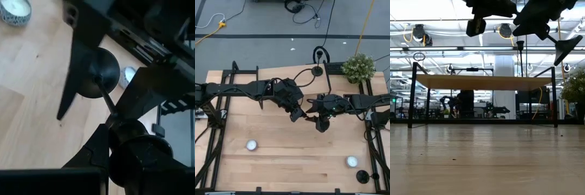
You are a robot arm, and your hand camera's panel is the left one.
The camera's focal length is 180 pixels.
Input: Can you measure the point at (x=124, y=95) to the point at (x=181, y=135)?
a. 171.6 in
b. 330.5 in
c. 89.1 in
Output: c
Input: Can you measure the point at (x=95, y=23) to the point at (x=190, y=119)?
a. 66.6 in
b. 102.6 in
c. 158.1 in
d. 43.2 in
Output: b
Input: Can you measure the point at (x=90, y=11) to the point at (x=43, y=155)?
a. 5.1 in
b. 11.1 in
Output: b
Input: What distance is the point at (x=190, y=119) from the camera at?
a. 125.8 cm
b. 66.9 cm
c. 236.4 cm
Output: c
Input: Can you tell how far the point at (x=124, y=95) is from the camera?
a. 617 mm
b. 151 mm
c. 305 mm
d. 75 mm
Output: b
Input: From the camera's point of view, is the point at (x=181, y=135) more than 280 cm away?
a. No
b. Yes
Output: a
